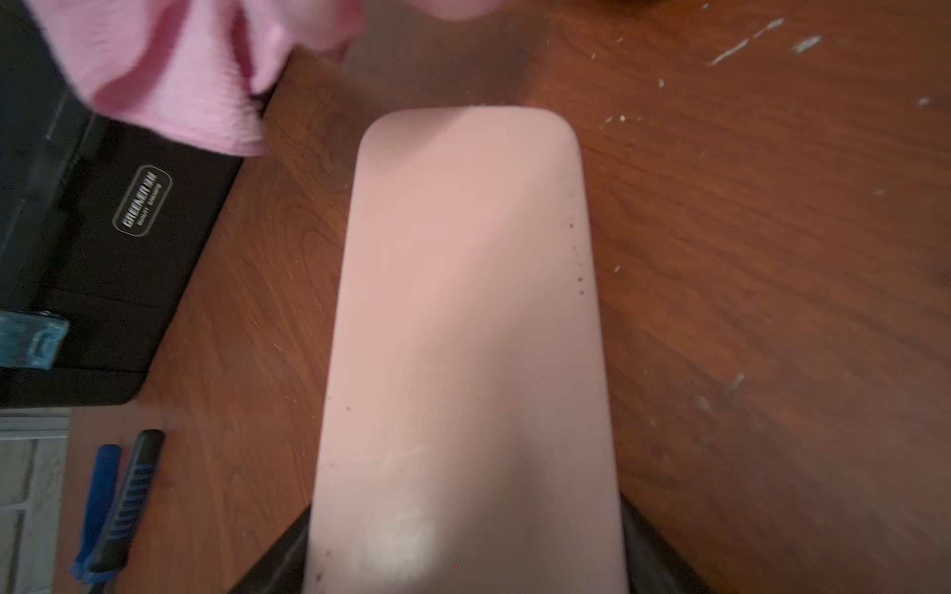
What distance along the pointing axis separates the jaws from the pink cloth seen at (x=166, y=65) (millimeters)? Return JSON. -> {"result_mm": 69}
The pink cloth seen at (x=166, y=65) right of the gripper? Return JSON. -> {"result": false}
